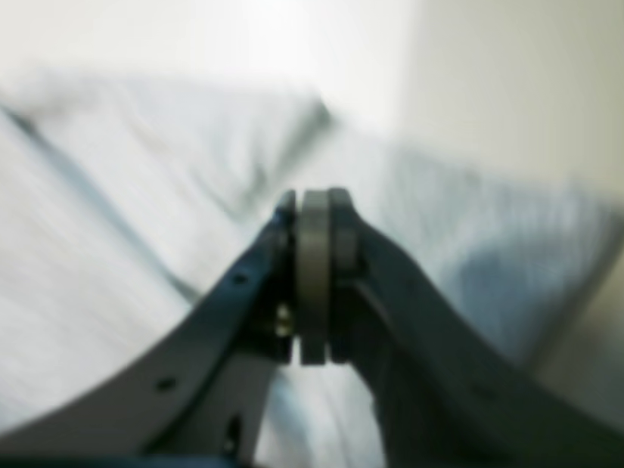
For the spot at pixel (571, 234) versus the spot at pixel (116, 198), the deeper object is the spot at pixel (116, 198).
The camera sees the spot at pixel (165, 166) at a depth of 21.0 cm.
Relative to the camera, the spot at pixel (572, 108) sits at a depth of 19.9 cm.
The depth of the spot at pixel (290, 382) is 17.6 cm.
